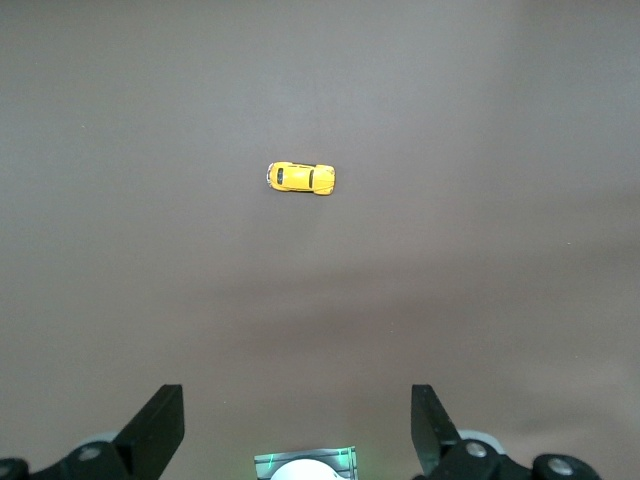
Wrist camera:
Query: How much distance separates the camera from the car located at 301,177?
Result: 62.4cm
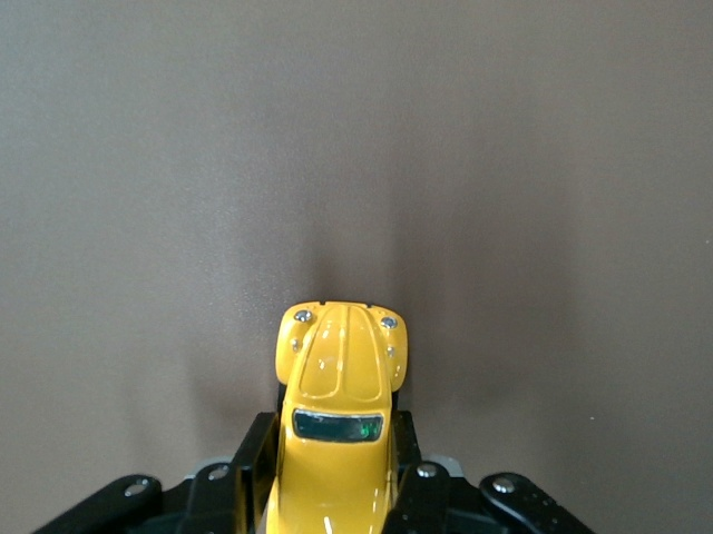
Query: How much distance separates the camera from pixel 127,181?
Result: 15.7cm
